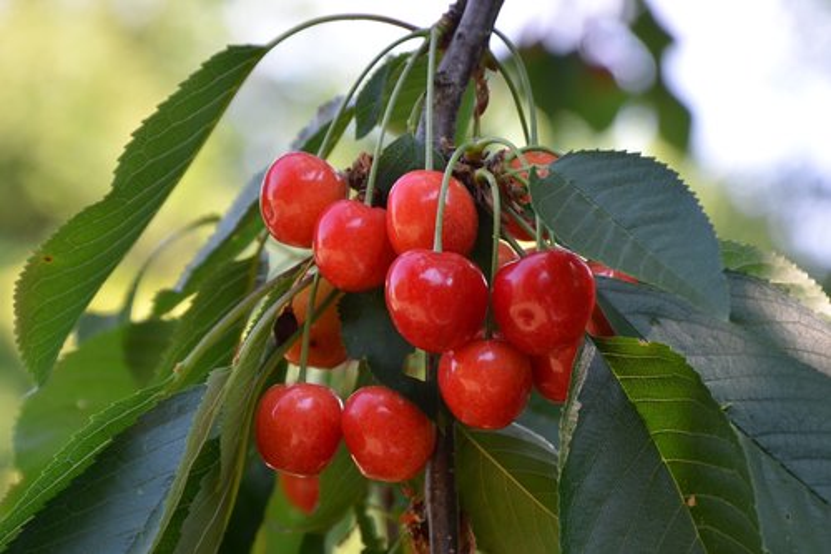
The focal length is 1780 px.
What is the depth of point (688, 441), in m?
0.36
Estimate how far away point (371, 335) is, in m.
0.40
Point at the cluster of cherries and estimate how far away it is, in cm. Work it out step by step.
Position in the image: (419, 315)
Edges: (260, 405), (562, 248)
Size in the image = √((562 - 260)² + (405 - 248)²) = 340 px
Real size ≈ 7.2 cm
Depth = focal length × real size / size in the image = 1780 × 7.2 / 340 = 37.7 cm
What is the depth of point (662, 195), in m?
0.34
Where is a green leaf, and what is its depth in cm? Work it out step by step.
Position in the image: (122, 208)
Edges: (22, 355), (248, 45)
Size in the image = √((248 - 22)² + (355 - 45)²) = 384 px
Real size ≈ 9.6 cm
Depth = focal length × real size / size in the image = 1780 × 9.6 / 384 = 44.5 cm
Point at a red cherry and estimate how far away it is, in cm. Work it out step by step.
Position in the image: (544, 300)
Edges: (506, 336), (584, 262)
Size in the image = √((584 - 506)² + (336 - 262)²) = 108 px
Real size ≈ 2.2 cm
Depth = focal length × real size / size in the image = 1780 × 2.2 / 108 = 36.3 cm
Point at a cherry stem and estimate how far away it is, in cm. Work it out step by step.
Position in the image: (494, 243)
Edges: (489, 338), (492, 173)
Size in the image = √((492 - 489)² + (338 - 173)²) = 165 px
Real size ≈ 3.5 cm
Depth = focal length × real size / size in the image = 1780 × 3.5 / 165 = 37.8 cm
